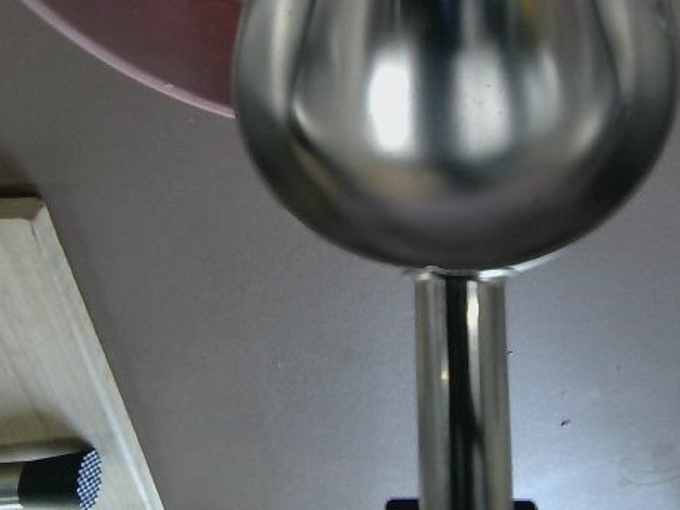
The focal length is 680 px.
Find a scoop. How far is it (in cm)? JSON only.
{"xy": [454, 88], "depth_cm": 11.8}
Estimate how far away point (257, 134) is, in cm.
13.5
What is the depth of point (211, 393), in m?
0.402
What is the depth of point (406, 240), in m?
0.121
